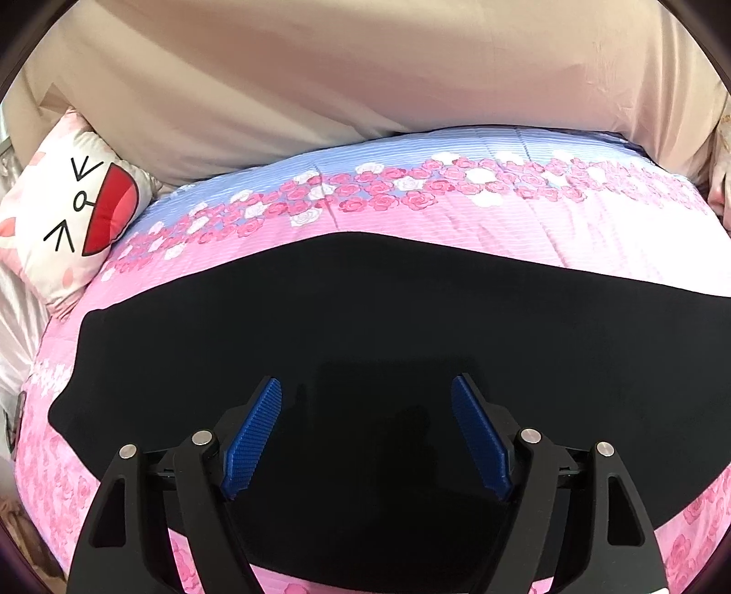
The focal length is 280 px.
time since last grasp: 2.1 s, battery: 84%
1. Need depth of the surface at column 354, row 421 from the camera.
~0.130 m.
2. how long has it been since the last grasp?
2.1 s
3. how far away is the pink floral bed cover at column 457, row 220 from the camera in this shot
~0.240 m.
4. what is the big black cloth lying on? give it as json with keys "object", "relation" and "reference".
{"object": "black cloth", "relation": "on", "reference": "floral bed cover"}
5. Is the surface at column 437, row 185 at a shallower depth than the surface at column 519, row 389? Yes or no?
No.
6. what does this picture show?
a gripper with blue-padded fingers is held over a large black cloth spread on a pink and blue bed cover with a rose pattern, with a cartoon-face pillow off to the left.
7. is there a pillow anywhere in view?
yes, there's a pillow in view.
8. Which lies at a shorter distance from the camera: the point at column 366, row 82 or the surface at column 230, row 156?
The point at column 366, row 82.
